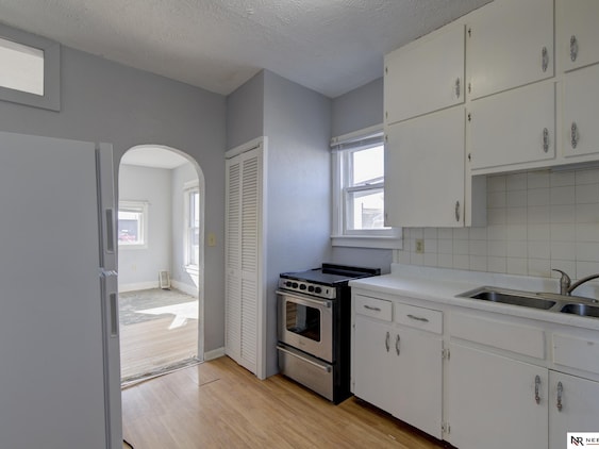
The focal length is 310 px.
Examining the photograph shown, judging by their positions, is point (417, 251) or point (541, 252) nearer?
point (541, 252)

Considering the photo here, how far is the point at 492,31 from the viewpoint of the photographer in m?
1.94

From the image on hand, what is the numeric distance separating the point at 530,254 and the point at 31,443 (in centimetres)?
282

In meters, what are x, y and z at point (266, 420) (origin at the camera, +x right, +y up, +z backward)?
(-0.23, -1.36, -2.16)

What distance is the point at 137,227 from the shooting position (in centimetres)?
632

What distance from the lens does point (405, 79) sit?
2.35 meters

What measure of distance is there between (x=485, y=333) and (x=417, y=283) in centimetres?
64

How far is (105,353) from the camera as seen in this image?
4.70 ft

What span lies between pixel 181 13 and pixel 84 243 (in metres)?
1.62

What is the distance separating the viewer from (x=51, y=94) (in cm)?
226

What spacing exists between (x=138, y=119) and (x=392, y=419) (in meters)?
3.13

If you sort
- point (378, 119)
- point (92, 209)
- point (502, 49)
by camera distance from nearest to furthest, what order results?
point (92, 209)
point (502, 49)
point (378, 119)

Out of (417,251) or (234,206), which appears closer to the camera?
(417,251)

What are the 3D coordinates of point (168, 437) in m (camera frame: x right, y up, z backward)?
(-0.85, -1.37, -1.98)

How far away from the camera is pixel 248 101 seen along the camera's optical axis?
2963mm

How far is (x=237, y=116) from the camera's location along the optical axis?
3109 mm

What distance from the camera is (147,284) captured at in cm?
636

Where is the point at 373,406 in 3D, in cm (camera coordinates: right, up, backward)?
(54, -134, -231)

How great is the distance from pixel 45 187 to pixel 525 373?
7.86ft

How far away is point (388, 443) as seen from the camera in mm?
1948

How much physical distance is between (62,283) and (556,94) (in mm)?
2622

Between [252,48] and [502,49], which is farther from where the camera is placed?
[252,48]

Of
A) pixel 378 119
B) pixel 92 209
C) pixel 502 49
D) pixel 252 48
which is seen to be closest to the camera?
pixel 92 209
